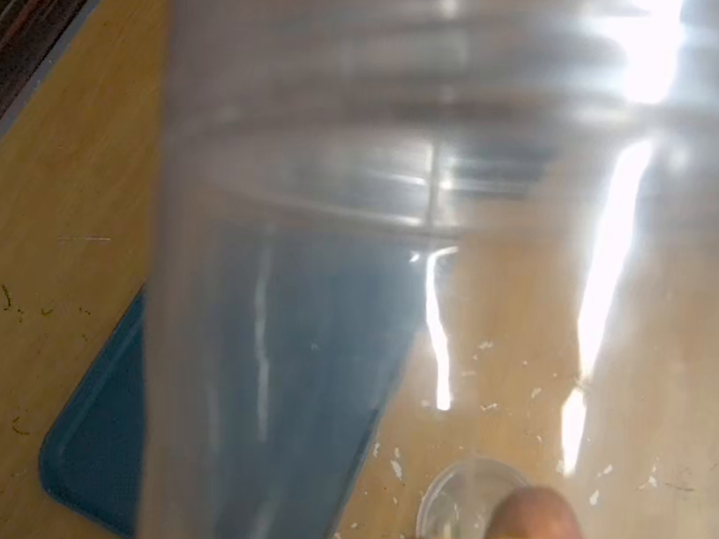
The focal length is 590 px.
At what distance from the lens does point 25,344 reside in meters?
0.51

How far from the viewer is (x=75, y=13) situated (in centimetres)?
70.3

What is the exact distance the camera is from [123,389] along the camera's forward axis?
1.540 ft

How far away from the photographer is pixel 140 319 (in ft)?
1.63

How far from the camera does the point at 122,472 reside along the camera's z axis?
1.443 ft

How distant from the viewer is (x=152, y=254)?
1.719 feet

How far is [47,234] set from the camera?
1.831ft

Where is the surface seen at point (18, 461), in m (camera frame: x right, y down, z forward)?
(-0.244, 0.133, 0.466)

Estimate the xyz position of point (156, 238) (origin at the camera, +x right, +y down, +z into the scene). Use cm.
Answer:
(-16.2, -2.2, 51.9)

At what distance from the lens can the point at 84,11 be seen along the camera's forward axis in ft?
2.29

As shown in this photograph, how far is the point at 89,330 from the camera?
505 millimetres
